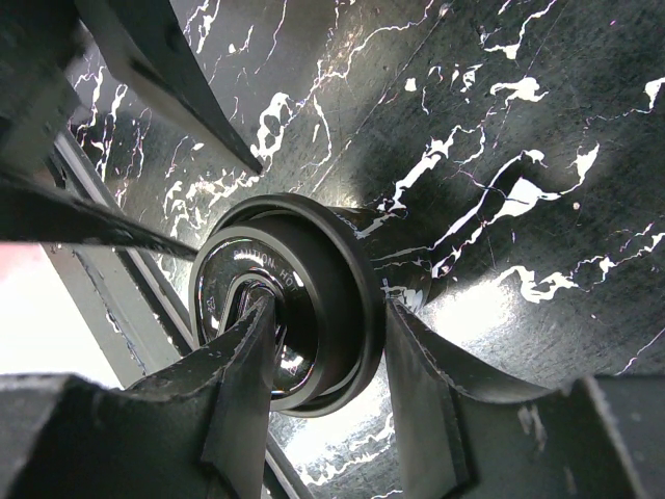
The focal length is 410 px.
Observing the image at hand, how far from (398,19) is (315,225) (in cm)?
13.3

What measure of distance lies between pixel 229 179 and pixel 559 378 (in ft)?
0.791

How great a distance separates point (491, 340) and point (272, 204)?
13.5 centimetres

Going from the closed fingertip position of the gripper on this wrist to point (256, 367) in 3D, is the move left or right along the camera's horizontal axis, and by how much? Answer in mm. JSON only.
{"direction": "left", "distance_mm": 18}

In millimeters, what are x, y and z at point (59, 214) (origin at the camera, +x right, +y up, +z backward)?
(-89, 13, -129)

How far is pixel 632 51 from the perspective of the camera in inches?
6.23

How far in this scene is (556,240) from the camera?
0.184 m

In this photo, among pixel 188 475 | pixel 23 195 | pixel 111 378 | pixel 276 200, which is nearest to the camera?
pixel 188 475

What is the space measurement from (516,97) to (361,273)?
4.63 inches

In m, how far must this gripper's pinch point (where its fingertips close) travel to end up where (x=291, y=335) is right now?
0.018

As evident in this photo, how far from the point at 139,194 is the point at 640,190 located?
0.363 m

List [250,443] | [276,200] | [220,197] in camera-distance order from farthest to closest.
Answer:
1. [220,197]
2. [276,200]
3. [250,443]

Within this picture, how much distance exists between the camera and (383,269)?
170mm

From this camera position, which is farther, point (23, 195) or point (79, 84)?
point (79, 84)

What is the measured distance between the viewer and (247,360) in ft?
0.296

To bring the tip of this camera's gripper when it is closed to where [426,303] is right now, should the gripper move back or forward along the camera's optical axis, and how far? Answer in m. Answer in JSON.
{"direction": "forward", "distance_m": 0.077}

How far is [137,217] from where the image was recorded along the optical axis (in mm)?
373

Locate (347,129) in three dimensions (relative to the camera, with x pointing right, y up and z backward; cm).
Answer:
(0.6, 7.2, -23.5)

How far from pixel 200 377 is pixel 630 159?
0.181m

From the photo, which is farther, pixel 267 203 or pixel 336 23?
pixel 336 23

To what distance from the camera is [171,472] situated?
2.23 inches

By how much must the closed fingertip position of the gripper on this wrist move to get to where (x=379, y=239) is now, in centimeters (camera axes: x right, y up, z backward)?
(2.1, 2.6, -3.5)

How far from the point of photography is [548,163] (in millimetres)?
181

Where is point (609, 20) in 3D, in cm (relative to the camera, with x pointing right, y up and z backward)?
(10.9, 9.3, -16.0)

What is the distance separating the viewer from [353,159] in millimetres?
236

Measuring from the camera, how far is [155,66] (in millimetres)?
135
